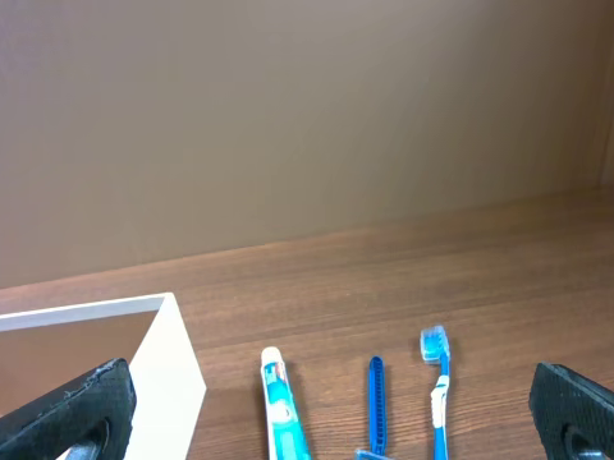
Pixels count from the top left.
(1) Which way must you shift to be aligned with the box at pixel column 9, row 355: left or right?
Solution: Left.
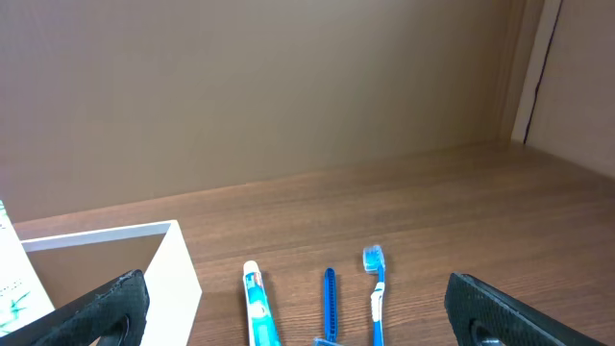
(2) Which way must you shift to be aligned with the box at pixel column 78, row 259: left or right?
Solution: Left.
